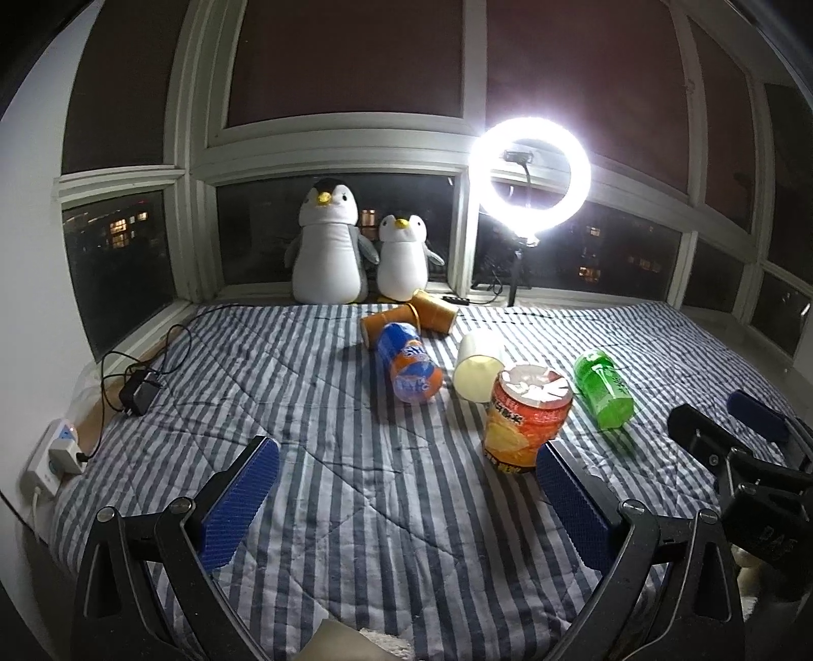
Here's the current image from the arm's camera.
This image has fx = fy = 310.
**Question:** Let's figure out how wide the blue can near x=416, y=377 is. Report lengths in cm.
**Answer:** approx. 5.3 cm

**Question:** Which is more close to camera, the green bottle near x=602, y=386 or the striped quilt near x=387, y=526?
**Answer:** the striped quilt

